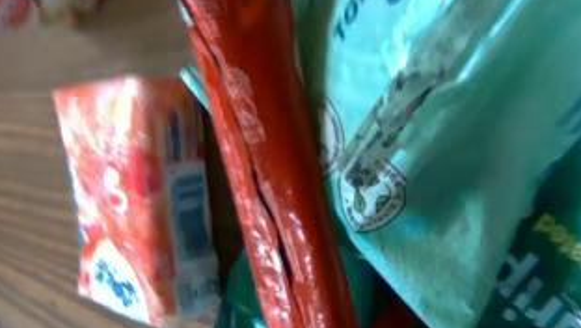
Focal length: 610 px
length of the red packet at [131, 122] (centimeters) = 7.2
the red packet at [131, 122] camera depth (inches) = 6.8
